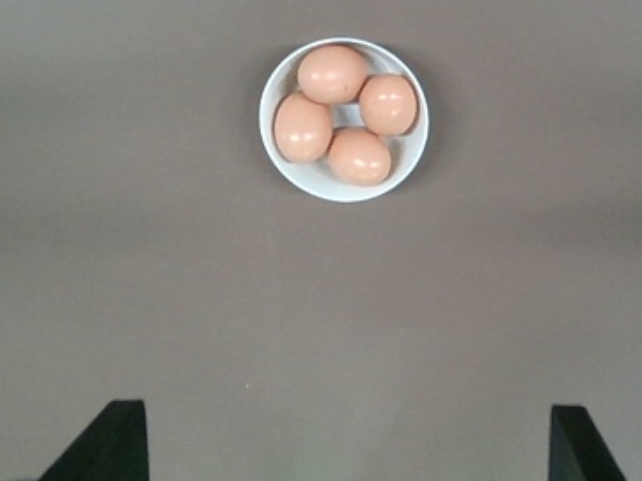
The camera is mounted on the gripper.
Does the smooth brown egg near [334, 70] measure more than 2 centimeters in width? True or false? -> true
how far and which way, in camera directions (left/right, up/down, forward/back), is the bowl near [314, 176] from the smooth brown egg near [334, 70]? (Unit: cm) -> left: 1.8 centimeters, down: 7.4 centimeters and forward: 3.3 centimeters
